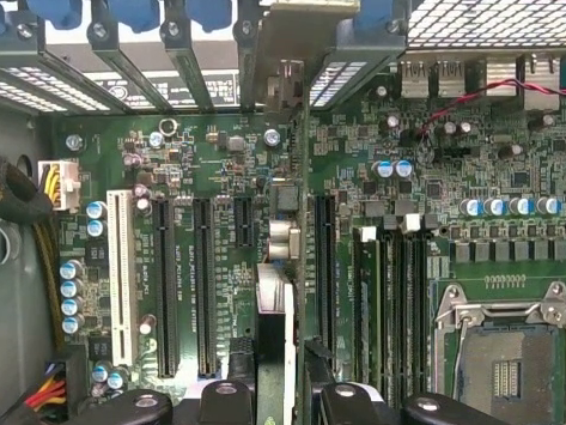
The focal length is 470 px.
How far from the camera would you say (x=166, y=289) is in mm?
238

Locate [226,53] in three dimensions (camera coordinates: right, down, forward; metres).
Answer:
(-0.017, -0.049, 0.144)

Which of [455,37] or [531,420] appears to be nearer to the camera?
[455,37]

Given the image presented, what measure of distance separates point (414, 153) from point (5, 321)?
209 mm

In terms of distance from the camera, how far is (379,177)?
0.246 meters

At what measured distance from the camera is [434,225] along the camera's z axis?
233 millimetres

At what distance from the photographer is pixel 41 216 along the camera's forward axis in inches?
7.44

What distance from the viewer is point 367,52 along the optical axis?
0.136m

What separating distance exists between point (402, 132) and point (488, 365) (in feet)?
0.428

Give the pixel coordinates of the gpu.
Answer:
(275,327)

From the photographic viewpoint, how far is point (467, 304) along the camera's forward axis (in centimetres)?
25.1

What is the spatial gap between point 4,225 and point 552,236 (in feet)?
0.871

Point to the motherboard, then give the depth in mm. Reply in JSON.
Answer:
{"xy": [232, 165], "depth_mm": 239}

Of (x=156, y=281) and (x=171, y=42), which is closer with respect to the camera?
(x=171, y=42)

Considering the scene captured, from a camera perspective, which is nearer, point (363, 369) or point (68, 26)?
point (68, 26)

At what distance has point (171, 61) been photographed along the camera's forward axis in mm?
149

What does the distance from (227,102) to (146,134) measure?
4.6 cm

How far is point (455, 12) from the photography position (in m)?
0.164

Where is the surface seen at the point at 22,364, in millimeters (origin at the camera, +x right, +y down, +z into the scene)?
(-120, 70, 208)
